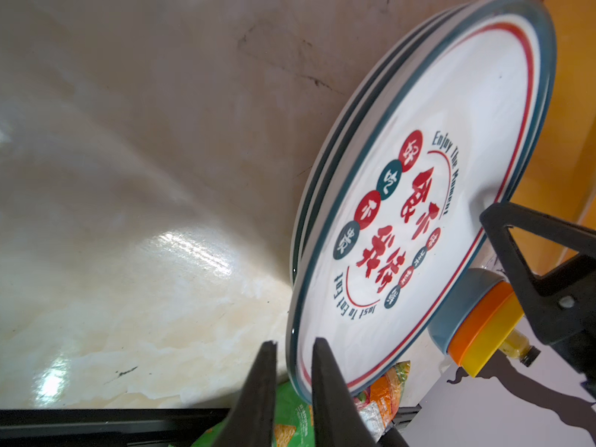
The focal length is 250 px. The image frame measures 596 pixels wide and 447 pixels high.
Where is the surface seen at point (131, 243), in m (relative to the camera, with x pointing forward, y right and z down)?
(0.098, -0.067, 0.007)

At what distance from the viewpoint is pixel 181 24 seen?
0.07m

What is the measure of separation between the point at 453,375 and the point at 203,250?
885 millimetres

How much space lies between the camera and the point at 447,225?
0.607 feet

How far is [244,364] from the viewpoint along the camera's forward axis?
179mm

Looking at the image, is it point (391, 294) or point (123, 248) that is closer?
point (123, 248)

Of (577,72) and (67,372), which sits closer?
(67,372)

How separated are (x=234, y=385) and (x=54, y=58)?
19.4 centimetres

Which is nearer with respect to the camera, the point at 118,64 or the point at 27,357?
the point at 118,64

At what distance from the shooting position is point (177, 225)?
0.344ft

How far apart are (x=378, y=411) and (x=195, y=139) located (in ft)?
1.24

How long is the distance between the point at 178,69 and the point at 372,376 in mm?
222

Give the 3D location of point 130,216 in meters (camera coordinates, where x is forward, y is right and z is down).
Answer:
(0.093, -0.064, -0.003)

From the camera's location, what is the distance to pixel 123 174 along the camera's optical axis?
0.09m

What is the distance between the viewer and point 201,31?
0.256ft

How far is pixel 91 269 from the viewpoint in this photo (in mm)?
94

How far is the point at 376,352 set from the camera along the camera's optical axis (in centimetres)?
19.5
